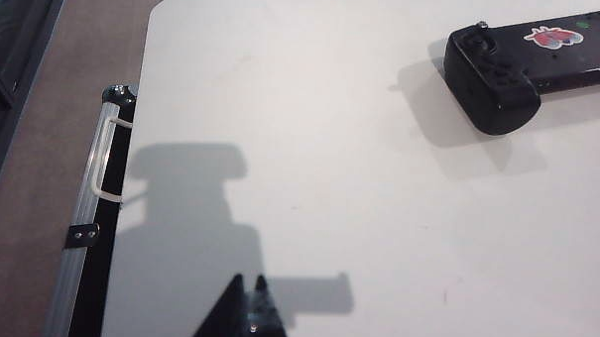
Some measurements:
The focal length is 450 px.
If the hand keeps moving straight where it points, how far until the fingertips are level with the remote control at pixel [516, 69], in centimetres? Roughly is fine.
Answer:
28 centimetres forward.
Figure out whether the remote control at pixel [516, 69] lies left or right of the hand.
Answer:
Right, I think.
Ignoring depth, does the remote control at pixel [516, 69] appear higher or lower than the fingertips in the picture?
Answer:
The remote control at pixel [516, 69] is higher in the picture.
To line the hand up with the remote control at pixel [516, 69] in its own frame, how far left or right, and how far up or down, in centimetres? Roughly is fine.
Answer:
The gripper should go 19 centimetres right and 7 centimetres down.
